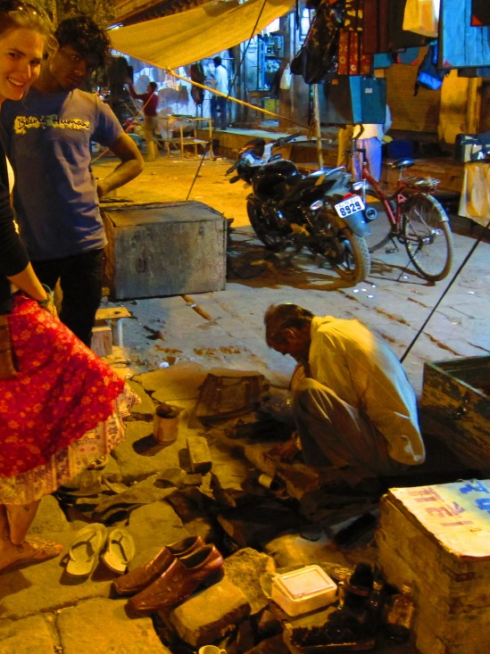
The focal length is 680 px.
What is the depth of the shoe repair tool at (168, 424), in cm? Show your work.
Edges: (168, 404), (164, 444)
Actual span across the view: about 23.1 cm
Span in pixels = sqrt((168 - 164)^2 + (444 - 404)^2) = 40 px
Depth = focal length * actual span / span in pixels = 680 * 23.1 / 40 = 392.7 cm
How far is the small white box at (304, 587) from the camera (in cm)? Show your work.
Edges: (271, 600), (335, 582)
Actual span across the view: about 23.8 cm
Span in pixels = sqrt((335 - 271)^2 + (600 - 582)^2) = 66 px
Depth = focal length * actual span / span in pixels = 680 * 23.8 / 66 = 245.2 cm
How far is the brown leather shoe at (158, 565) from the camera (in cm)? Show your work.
Edges: (114, 593), (201, 537)
Actual span across the view: about 40.7 cm
Span in pixels = sqrt((201 - 114)^2 + (593 - 537)^2) = 103 px
Depth = focal length * actual span / span in pixels = 680 * 40.7 / 103 = 268.7 cm
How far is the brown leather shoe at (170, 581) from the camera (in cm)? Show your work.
Edges: (129, 615), (217, 549)
Actual span across the view: about 41.6 cm
Span in pixels = sqrt((217 - 129)^2 + (615 - 549)^2) = 110 px
Depth = focal length * actual span / span in pixels = 680 * 41.6 / 110 = 257.2 cm
